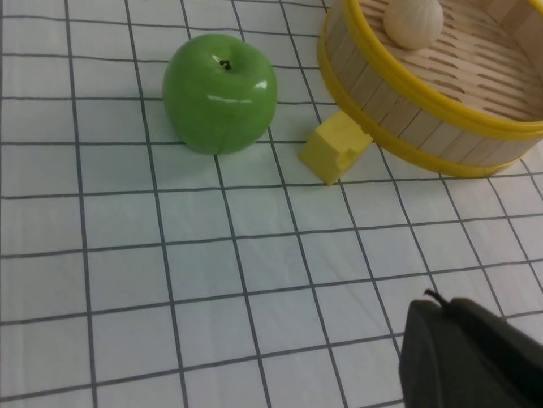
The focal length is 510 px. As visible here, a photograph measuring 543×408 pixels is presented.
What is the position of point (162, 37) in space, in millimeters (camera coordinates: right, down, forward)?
(-90, -137, 419)

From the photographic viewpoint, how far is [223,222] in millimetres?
347

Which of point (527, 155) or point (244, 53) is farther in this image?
point (527, 155)

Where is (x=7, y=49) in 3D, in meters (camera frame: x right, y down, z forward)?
(-0.192, -0.112, 0.365)

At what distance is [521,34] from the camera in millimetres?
501

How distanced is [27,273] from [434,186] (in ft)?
1.02

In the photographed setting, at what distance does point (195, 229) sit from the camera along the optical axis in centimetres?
33.8

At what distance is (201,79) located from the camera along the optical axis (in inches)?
12.57

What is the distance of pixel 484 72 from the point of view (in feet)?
1.56

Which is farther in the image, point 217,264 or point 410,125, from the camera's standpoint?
point 410,125

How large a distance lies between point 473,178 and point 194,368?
0.29 metres

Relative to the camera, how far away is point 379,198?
402mm

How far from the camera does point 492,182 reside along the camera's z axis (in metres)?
0.45

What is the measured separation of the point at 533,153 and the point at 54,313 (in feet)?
1.41

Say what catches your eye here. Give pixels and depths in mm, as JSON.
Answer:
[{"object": "basket", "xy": [449, 113], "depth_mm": 381}]

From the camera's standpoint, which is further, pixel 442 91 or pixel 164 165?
pixel 442 91

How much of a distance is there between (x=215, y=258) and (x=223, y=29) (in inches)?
8.71

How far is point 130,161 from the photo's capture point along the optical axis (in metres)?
0.35
